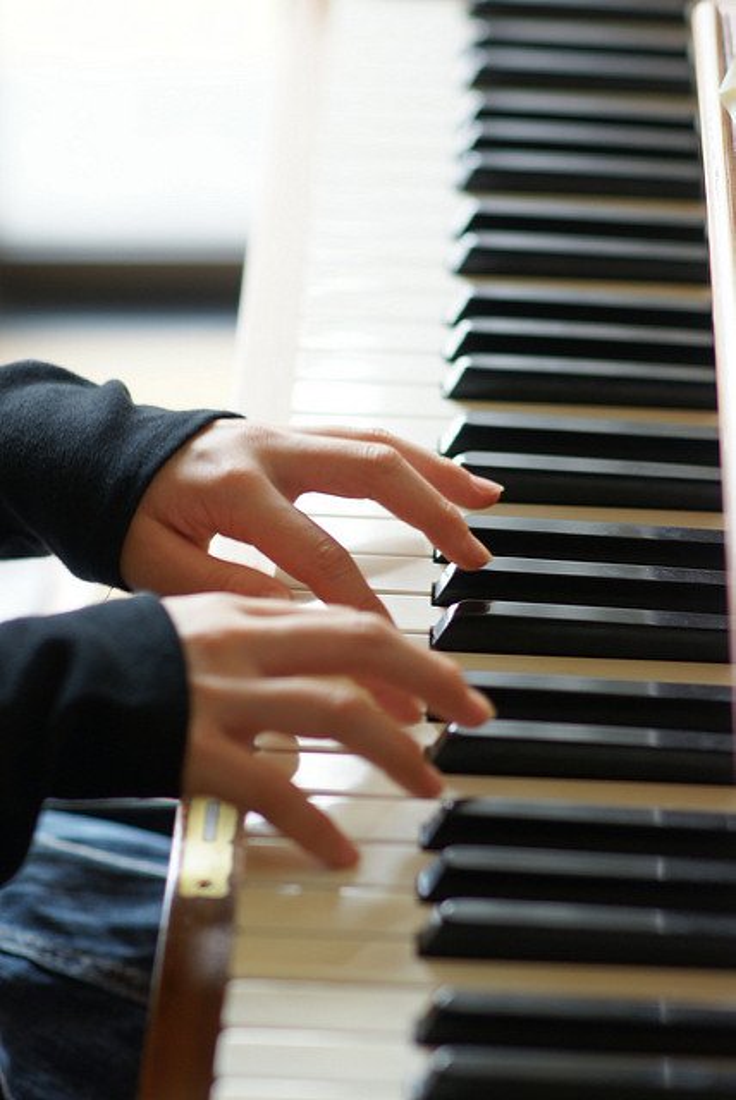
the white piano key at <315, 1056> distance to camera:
22.2 in
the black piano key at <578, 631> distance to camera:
26.0 in
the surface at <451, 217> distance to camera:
32.4 in
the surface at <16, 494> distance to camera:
28.5 in
